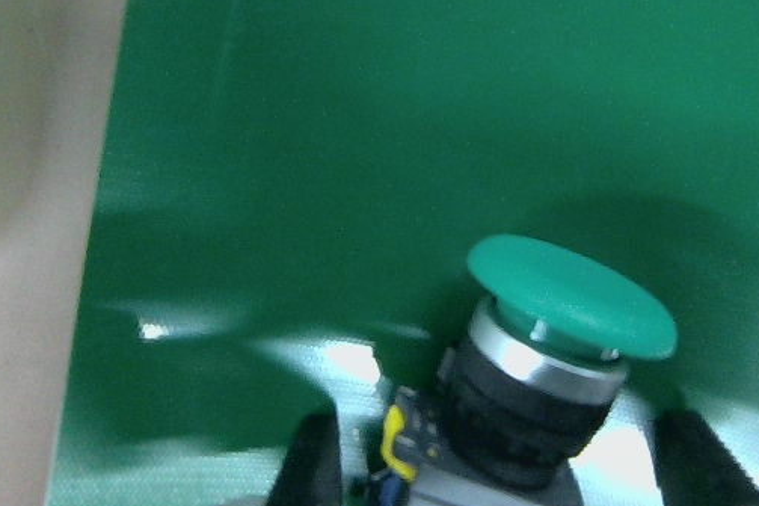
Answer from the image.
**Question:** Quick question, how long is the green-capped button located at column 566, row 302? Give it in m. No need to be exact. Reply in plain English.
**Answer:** 0.04 metres, roughly.

